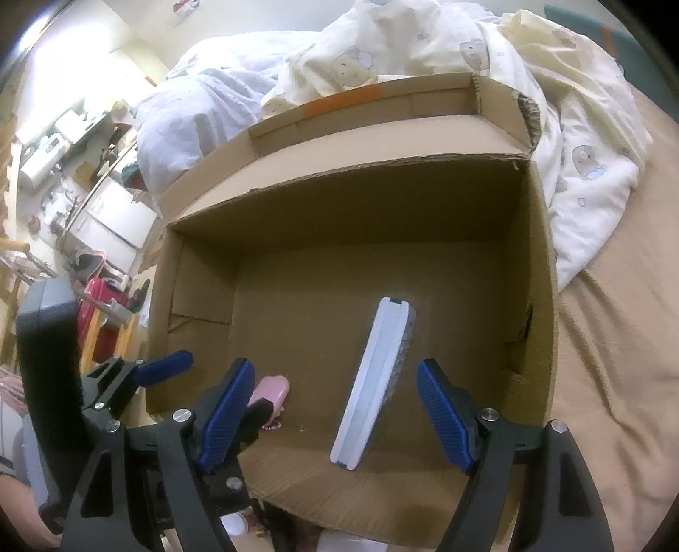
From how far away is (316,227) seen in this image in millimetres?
194

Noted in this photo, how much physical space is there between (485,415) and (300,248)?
21.2 centimetres

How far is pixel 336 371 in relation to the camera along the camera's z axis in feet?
0.694

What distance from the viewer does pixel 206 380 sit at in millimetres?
242

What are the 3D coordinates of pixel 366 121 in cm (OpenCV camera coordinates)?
(3.1, -19.1, 24.1)

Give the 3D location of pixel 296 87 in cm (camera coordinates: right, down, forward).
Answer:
(-5.9, -29.3, 28.0)

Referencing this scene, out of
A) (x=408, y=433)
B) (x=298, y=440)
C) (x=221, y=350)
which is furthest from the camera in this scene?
(x=221, y=350)

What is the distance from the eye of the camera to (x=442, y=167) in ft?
0.343

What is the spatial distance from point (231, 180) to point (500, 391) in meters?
0.294

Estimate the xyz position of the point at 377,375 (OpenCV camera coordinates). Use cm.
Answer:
(2.5, 5.0, 15.4)

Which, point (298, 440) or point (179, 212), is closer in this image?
point (298, 440)

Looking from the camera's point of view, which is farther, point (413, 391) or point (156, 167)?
point (156, 167)

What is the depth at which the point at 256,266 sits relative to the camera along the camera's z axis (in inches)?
10.84

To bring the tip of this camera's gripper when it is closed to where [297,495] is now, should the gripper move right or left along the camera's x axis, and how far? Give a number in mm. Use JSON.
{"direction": "left", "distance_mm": 24}

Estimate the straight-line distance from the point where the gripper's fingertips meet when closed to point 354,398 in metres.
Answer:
0.042

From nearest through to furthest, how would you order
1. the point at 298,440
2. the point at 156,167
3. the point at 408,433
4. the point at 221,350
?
the point at 408,433
the point at 298,440
the point at 221,350
the point at 156,167

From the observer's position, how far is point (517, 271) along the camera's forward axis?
12.5cm

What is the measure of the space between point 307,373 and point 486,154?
209 mm

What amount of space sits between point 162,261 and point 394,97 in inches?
11.14

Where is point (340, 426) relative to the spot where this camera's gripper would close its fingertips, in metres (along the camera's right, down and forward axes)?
(0.001, 0.050, 0.028)

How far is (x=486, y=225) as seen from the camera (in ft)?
0.487

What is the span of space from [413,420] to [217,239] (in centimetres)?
23.3

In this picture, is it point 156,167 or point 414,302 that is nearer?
point 414,302

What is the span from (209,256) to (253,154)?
0.158 meters

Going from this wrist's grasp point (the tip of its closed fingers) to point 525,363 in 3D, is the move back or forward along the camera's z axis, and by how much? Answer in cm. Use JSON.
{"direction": "back", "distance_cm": 2.8}

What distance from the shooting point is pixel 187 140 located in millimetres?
371

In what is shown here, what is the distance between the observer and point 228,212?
173mm
